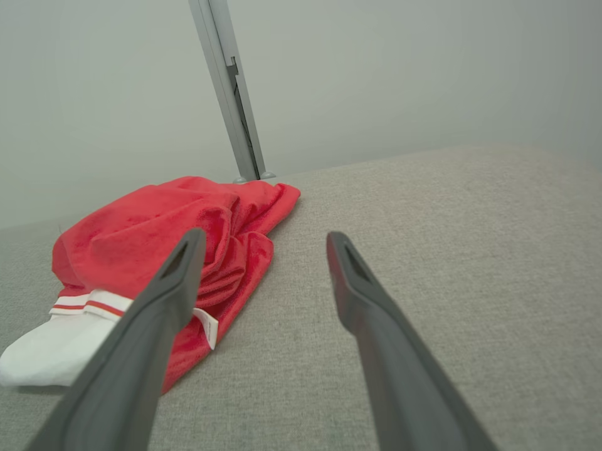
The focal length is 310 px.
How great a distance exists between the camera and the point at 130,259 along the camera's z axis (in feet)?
0.66

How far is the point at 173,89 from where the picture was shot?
61.9cm

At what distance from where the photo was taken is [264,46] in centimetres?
58.4

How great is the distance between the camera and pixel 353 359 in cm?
19.2

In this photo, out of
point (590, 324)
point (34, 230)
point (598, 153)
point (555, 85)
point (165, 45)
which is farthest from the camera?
point (598, 153)

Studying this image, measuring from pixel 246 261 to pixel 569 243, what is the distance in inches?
9.79

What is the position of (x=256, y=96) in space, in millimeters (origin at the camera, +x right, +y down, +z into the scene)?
(-95, -272, 637)

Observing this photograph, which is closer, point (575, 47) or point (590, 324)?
point (590, 324)

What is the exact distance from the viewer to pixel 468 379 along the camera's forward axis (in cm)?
17.6

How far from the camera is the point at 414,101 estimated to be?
648 millimetres

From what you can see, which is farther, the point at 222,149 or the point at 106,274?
the point at 222,149

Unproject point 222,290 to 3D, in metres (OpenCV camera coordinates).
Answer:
(-0.057, 0.047, 0.219)

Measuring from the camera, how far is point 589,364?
17.5 centimetres

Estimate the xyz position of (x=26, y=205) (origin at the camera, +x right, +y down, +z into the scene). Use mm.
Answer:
(-762, -55, 766)

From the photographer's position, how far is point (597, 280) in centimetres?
21.9

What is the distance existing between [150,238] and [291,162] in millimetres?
550

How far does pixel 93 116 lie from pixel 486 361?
0.80 m

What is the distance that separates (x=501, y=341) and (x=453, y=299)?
0.120ft

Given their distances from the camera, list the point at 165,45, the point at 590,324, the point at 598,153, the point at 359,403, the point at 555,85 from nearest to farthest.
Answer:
the point at 359,403
the point at 590,324
the point at 165,45
the point at 555,85
the point at 598,153

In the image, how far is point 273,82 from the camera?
0.62m

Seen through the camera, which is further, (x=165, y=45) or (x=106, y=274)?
(x=165, y=45)

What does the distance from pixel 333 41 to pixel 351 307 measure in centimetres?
62.4

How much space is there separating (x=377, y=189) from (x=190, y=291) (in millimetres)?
298
